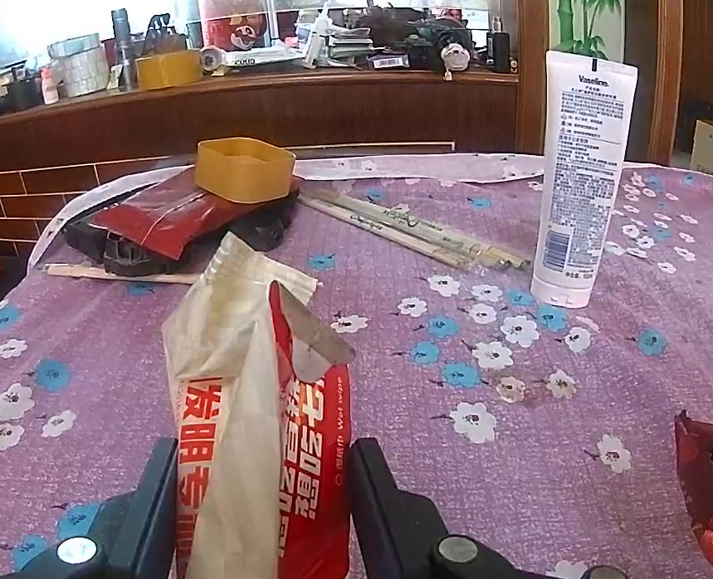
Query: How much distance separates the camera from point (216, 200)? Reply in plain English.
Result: 358 mm from the camera.
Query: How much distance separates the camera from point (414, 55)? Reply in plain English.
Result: 688 mm from the camera.
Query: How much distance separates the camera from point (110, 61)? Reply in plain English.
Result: 813 mm from the camera.
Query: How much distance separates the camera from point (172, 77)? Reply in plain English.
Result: 705 mm from the camera.
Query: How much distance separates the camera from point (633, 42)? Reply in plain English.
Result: 754 mm from the camera.
